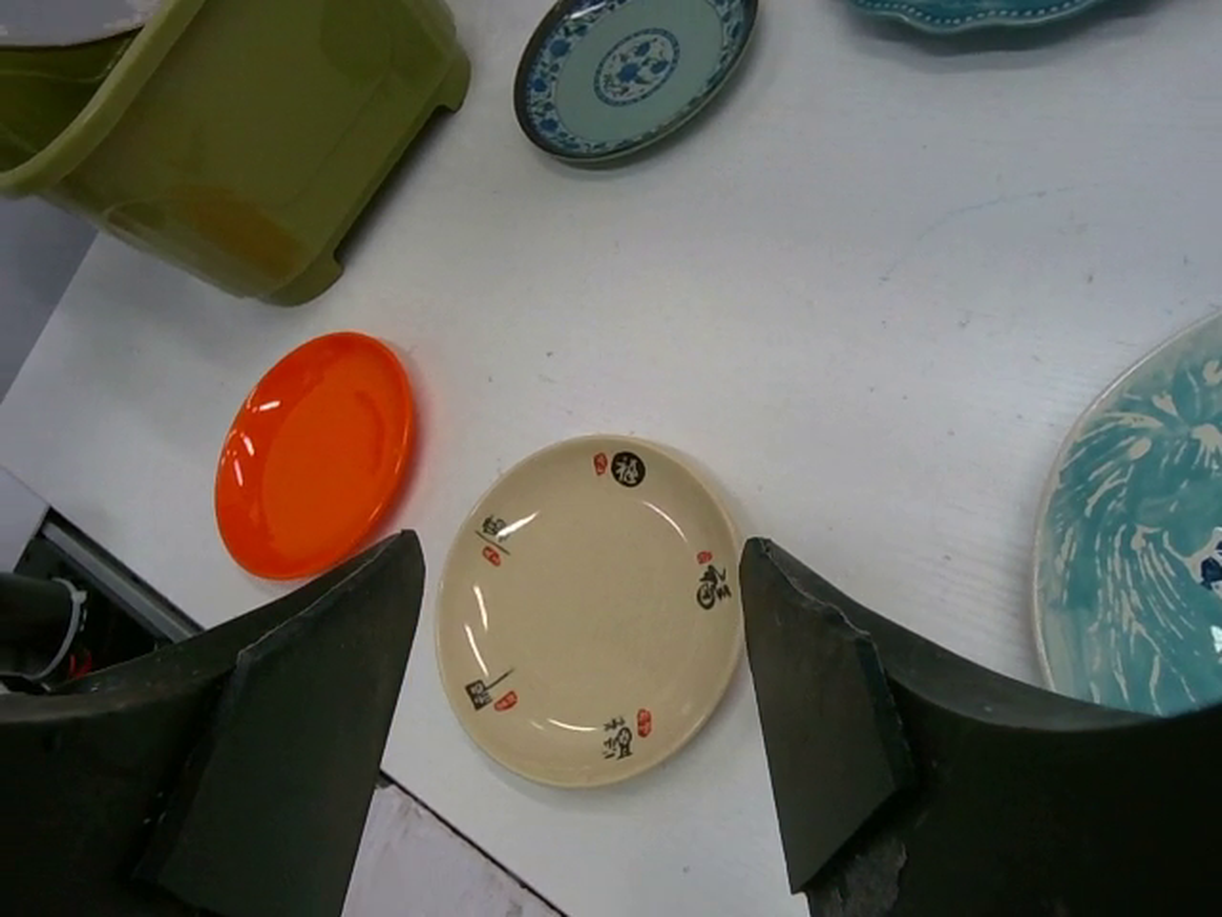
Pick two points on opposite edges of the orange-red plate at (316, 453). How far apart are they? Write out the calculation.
Physical span ≈ 14.8 cm
Edge pixels: (257, 573), (373, 340)
Apparent span = √((373 - 257)² + (573 - 340)²) = 260 px
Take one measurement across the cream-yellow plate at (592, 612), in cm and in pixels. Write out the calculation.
Physical span ≈ 14.9 cm
Edge pixels: (589, 438), (589, 786)
Apparent span = 786 - 438 = 348 px
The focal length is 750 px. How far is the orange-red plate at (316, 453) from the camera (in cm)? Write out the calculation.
Depth = focal length × physical span / apparent span = 750 × 14.8 / 260 = 42.7 cm
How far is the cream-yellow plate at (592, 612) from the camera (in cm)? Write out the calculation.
Depth = focal length × physical span / apparent span = 750 × 14.9 / 348 = 32.1 cm
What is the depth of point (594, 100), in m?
0.435
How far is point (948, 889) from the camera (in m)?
0.065
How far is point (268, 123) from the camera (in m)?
0.405
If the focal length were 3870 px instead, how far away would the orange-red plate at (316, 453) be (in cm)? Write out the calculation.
Depth = focal length × physical span / apparent span = 3870 × 14.8 / 260 = 220.3 cm
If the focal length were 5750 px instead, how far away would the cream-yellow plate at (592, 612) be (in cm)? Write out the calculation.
Depth = focal length × physical span / apparent span = 5750 × 14.9 / 348 = 246.2 cm
